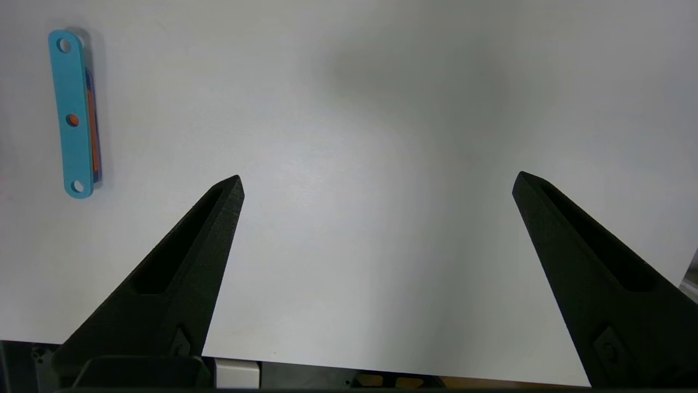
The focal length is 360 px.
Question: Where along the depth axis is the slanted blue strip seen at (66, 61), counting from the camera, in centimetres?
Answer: ~23.9 cm

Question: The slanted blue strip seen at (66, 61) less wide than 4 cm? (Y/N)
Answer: Y

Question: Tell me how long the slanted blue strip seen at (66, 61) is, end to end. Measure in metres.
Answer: ~0.117 m

